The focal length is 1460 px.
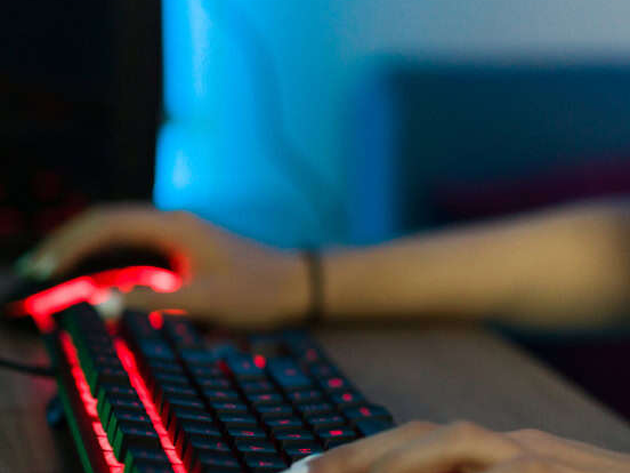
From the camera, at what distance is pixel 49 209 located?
1.15 metres

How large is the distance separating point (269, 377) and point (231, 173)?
1027 millimetres

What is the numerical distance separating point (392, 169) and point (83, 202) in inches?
24.6

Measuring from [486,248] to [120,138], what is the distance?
302mm

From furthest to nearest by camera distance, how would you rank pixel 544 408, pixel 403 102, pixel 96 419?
pixel 403 102 > pixel 544 408 > pixel 96 419

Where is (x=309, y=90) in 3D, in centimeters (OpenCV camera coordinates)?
(-1, -18, 176)

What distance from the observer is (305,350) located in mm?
790

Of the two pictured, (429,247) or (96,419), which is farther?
(429,247)

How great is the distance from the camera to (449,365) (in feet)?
3.04

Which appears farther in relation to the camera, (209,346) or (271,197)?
(271,197)

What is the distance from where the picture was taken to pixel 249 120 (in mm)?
1743

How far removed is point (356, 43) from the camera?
1772 millimetres

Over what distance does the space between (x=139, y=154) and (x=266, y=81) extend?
614 mm

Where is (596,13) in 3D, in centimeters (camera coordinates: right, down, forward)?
(36, -28, 184)

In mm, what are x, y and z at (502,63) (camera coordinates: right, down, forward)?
(231, -212, 1781)

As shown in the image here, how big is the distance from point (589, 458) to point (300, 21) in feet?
4.03

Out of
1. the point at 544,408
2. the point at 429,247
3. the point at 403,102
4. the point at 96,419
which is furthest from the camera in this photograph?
the point at 403,102

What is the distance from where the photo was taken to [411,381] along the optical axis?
881 millimetres

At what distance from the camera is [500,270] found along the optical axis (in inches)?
41.1

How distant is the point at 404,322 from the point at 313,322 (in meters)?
0.07

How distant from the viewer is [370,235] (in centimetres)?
177

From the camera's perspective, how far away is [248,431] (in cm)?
64

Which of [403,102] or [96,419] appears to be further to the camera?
[403,102]
